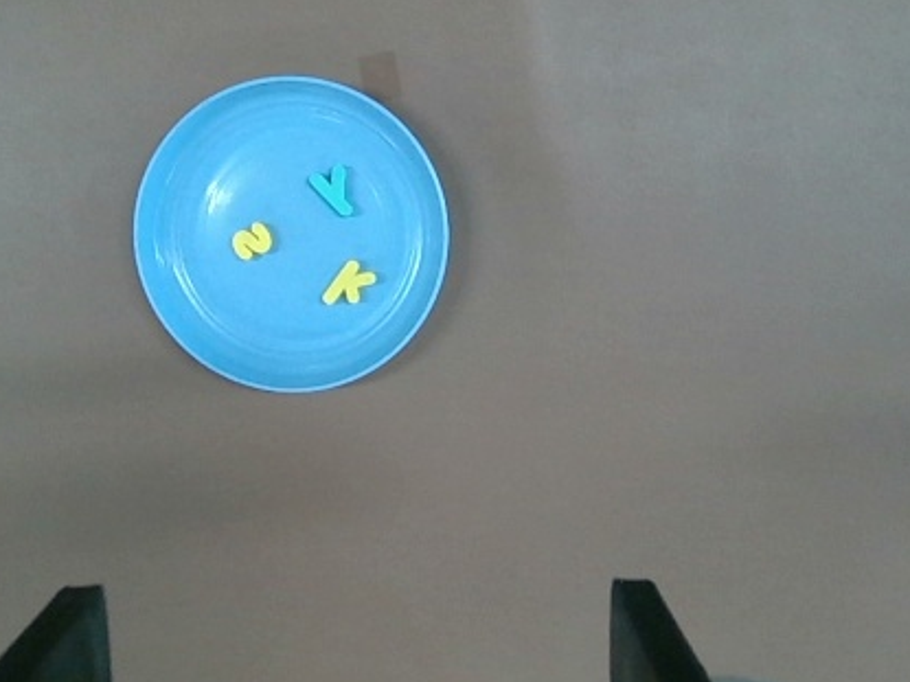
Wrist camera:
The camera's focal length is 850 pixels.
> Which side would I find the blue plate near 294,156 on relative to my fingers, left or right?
left
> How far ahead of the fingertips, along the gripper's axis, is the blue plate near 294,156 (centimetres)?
39.3
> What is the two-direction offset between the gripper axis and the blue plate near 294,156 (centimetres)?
left 6.9, then up 10.6
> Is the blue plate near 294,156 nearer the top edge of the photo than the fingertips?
yes
